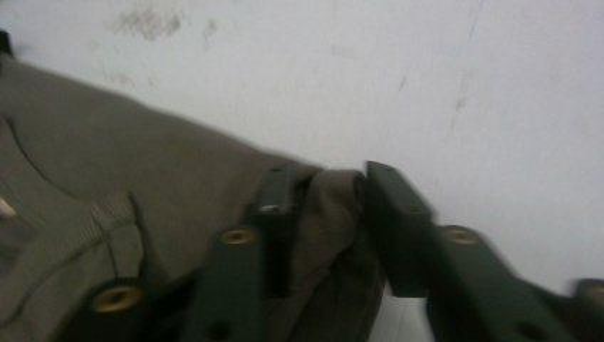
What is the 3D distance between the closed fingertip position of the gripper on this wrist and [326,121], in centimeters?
4.4

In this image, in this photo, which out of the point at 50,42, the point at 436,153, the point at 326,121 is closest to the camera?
the point at 436,153

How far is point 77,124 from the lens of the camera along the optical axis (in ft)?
0.574

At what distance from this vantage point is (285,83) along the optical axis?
164 mm

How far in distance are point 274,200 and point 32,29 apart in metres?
0.320

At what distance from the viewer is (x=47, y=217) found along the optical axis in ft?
0.458

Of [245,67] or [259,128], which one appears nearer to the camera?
[259,128]

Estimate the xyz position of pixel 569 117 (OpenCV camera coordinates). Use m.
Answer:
(0.105, -0.021, 0.121)

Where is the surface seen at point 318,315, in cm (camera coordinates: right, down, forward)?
(0.5, 4.1, 8.8)

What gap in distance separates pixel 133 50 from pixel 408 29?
18.1 cm

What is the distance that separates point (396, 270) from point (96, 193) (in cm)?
13.8

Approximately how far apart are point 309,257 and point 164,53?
0.177 meters

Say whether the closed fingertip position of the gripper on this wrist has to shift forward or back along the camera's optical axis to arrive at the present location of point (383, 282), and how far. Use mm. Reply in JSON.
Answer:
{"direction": "back", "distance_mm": 25}

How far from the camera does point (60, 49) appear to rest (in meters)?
0.237

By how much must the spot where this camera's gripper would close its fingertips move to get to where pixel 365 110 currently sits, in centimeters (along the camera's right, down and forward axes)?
(2.1, -3.4, 3.1)

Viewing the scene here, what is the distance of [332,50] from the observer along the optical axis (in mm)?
170

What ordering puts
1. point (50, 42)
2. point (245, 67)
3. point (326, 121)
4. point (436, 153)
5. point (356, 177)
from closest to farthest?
point (356, 177), point (436, 153), point (326, 121), point (245, 67), point (50, 42)

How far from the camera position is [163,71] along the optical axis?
19.3 centimetres

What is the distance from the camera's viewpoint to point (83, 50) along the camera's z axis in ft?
0.749

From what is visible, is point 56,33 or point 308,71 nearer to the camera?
point 308,71

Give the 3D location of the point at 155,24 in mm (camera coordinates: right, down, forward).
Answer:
(-107, -106, 225)

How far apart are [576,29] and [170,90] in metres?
0.208

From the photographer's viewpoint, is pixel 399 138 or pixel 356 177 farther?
pixel 399 138

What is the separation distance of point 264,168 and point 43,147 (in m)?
0.140

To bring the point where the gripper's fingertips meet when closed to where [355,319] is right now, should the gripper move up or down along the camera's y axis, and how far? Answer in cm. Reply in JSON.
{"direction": "down", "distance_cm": 3.4}

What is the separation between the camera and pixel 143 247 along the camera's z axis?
115 millimetres

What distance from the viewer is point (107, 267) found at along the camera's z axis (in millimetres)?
111
